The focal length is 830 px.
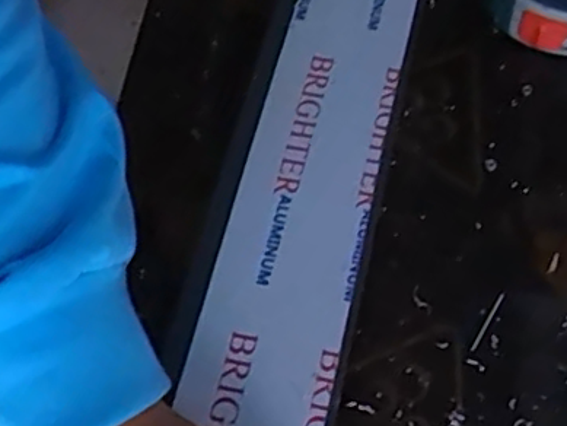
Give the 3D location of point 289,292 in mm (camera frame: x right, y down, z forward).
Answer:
(3, 35, 366)

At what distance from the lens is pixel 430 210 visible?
0.435 metres

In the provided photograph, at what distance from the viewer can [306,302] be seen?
14.32 inches

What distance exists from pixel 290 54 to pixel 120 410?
8.00 inches

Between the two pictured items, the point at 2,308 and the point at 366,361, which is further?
the point at 366,361

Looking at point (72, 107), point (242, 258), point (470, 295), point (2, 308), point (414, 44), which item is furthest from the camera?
point (414, 44)

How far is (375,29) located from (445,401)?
0.623 feet

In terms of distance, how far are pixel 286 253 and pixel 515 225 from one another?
0.427ft

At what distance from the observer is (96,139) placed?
0.314 meters

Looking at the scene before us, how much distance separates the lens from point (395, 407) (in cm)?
39.7

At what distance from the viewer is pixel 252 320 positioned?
0.362m

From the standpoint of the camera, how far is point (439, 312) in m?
0.413

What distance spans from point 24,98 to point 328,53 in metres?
0.173

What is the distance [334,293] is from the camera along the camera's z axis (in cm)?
36.4

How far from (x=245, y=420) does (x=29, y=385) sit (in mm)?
92

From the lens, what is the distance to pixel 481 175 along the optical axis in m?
0.443

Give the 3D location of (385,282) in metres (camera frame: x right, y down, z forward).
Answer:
(0.052, 0.035, 0.424)

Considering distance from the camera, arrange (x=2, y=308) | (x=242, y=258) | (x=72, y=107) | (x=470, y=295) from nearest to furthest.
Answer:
1. (x=2, y=308)
2. (x=72, y=107)
3. (x=242, y=258)
4. (x=470, y=295)

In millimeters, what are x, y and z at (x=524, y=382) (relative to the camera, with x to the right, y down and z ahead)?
(115, 81, 394)

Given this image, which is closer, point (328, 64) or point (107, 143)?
point (107, 143)

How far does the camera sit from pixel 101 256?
30.0cm

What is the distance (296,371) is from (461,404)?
0.311 feet

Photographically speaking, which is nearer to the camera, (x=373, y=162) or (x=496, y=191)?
(x=373, y=162)
